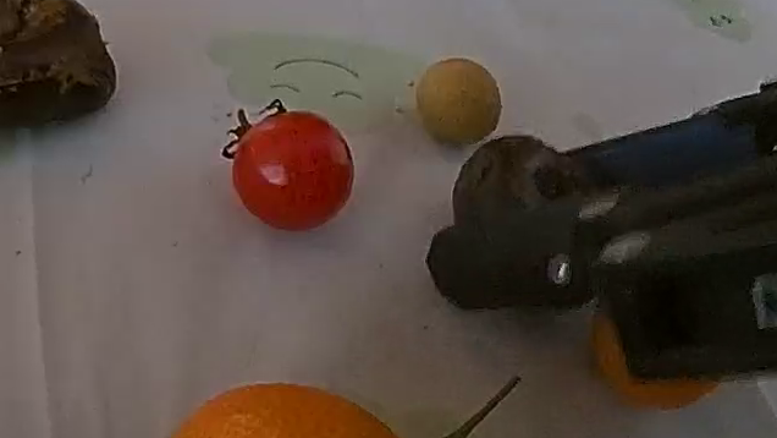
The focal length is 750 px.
Operator: If the small red tomato at pixel (291, 162) should be pushed away from the beige round fruit at pixel (455, 89), do the fingers go on its right or left side in the camera image?
Robot: right
Operator: To approach the beige round fruit at pixel (455, 89) from the side facing the small red tomato at pixel (291, 162), do I come in from the left or right, in the camera view?
Robot: left
